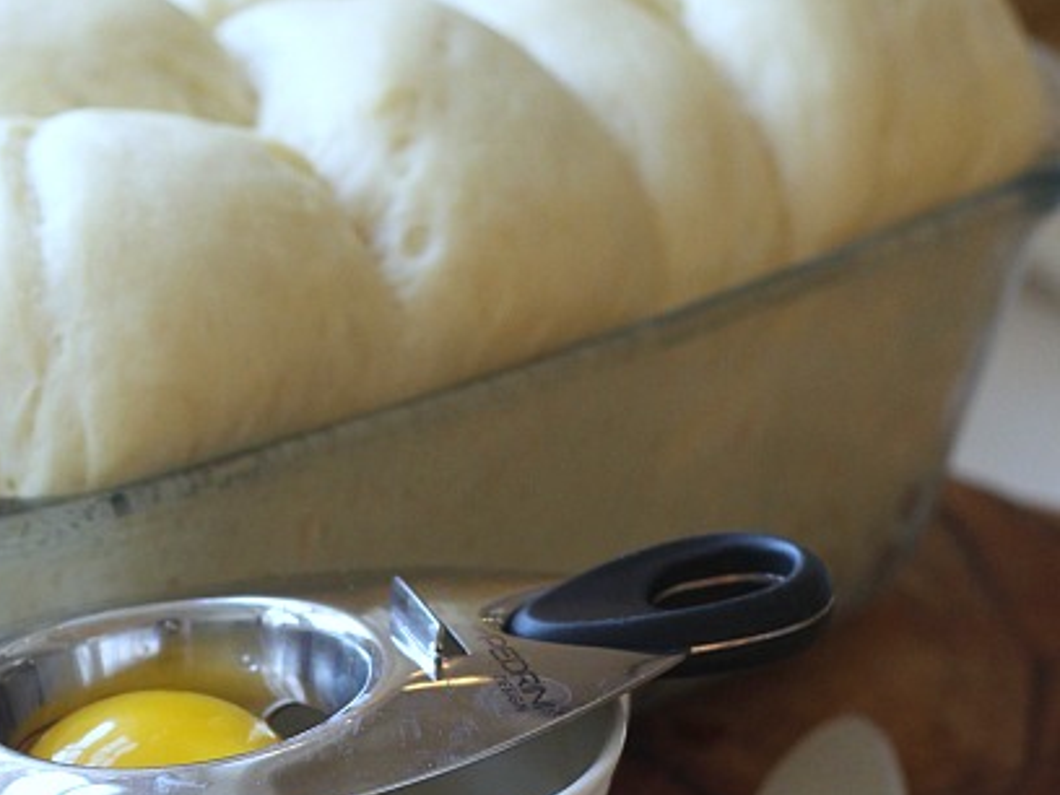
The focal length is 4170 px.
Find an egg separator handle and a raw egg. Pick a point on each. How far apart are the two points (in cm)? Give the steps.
Egg separator handle: pixel (689, 601), depth ~ 56.5 cm
Raw egg: pixel (151, 731), depth ~ 53.8 cm
Difference in the image plane ~ 7.4 cm
Depth difference = 56.5 - 53.8 = 2.7 cm
Distance = sqrt(difference in the image plane**2 + depth difference**2) = sqrt(7.4**2 + 2.7**2) = 7.9 cm
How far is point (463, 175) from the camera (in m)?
0.63
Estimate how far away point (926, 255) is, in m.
0.70
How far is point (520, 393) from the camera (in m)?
0.64
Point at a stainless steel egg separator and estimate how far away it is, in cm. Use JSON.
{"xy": [339, 681], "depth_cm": 55.3}
